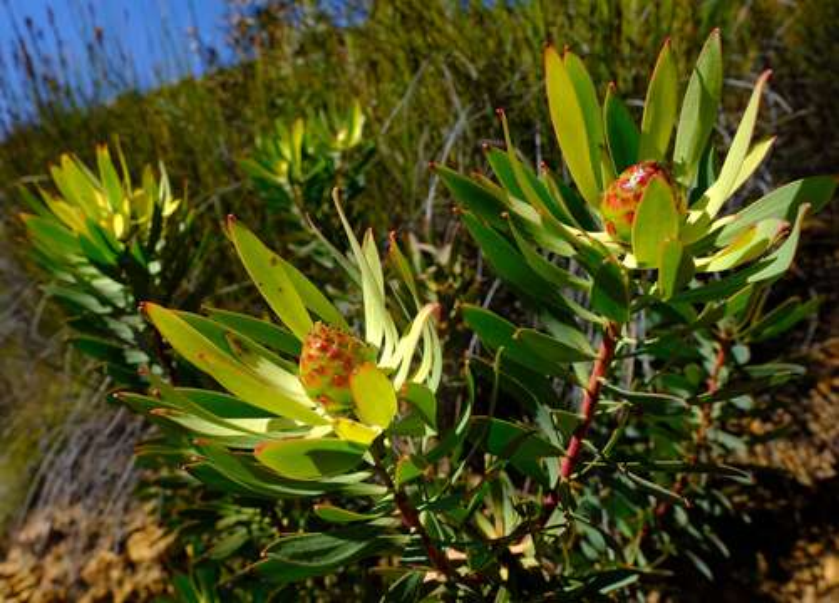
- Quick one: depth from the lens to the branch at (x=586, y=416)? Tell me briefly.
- Roughly 35.1 centimeters from the viewpoint.
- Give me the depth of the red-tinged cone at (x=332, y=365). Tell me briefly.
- About 30.6 centimeters from the camera.
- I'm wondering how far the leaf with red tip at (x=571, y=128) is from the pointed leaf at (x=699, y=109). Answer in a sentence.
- It's about 4.2 centimeters.
